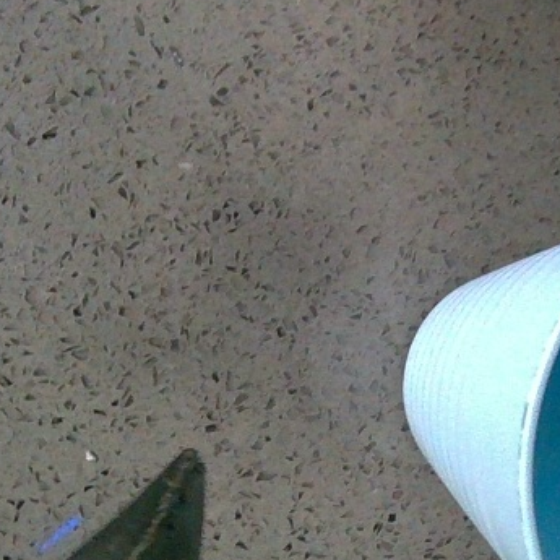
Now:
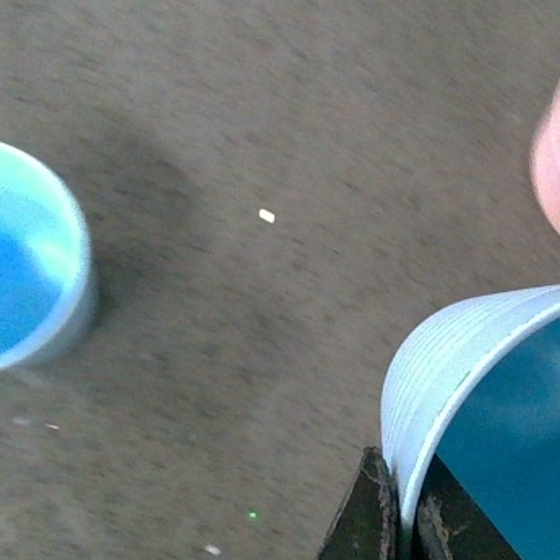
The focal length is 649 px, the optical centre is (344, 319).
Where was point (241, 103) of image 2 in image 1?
out of view
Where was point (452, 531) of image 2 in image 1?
on the gripper
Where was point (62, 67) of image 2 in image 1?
out of view
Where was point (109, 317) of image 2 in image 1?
out of view
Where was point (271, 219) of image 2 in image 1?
out of view
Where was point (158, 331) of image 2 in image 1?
out of view
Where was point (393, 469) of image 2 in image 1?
on the gripper
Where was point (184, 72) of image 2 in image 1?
out of view
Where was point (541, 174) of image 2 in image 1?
out of view
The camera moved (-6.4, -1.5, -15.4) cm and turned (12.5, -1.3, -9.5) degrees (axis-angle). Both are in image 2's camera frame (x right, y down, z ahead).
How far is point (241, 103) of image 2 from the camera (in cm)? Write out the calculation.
In image 1: out of view, so can't triangulate
Depth by eye: about 30.7 cm
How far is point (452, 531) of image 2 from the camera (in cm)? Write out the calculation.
In image 1: it moves with the camera, so can't triangulate
Depth by eye: about 7.8 cm
